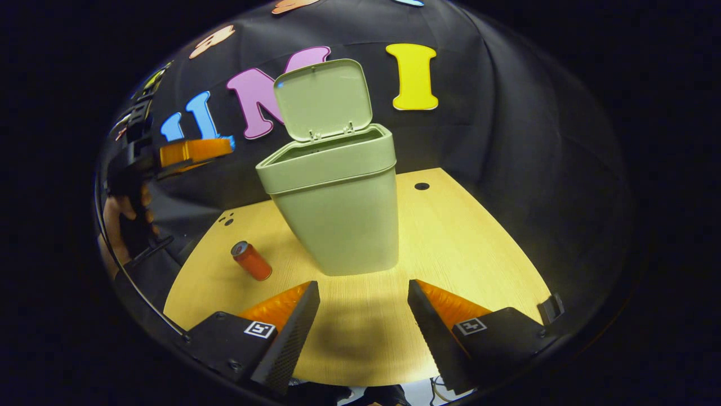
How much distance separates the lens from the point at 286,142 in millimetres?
556

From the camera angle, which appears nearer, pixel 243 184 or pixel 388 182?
pixel 388 182

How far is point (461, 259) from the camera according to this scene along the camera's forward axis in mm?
349

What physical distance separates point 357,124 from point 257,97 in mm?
380

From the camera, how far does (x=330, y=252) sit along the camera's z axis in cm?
32.8

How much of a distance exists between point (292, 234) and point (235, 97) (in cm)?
57.9

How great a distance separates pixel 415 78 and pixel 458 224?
52.8cm

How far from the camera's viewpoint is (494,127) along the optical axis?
1.701 feet

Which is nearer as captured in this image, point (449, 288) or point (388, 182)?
point (388, 182)

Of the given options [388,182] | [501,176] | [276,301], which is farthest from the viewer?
[501,176]

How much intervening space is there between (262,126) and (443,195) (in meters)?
0.666

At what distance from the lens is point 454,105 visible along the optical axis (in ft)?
1.585

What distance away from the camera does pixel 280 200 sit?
0.253 metres

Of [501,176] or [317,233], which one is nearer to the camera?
[317,233]

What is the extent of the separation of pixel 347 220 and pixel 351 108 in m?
0.273

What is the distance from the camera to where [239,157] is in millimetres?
564

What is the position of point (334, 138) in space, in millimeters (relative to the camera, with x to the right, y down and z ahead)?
(-56, -172, 364)

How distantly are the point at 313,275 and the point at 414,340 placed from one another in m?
0.278

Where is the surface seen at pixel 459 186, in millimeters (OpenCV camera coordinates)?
(361, -93, 589)

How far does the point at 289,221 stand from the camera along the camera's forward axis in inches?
11.25

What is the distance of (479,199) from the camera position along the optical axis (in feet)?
2.488

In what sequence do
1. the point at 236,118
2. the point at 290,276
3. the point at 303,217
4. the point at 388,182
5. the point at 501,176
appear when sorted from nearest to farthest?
1. the point at 388,182
2. the point at 303,217
3. the point at 290,276
4. the point at 236,118
5. the point at 501,176

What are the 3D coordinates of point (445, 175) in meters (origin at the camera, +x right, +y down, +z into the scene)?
(0.343, -0.152, 0.666)
